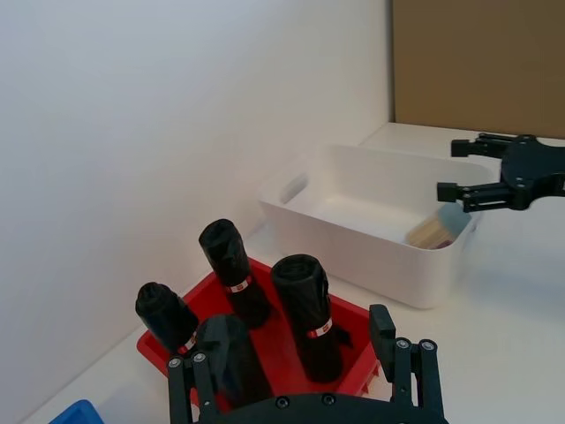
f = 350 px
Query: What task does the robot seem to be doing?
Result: It seems to be moving items between the red tray and the white bin.
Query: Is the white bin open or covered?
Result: Open at the top
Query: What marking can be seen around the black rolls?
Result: Each of the clearly visible rolls has a narrow red and white band around it.
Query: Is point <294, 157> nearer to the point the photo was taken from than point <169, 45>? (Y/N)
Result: N
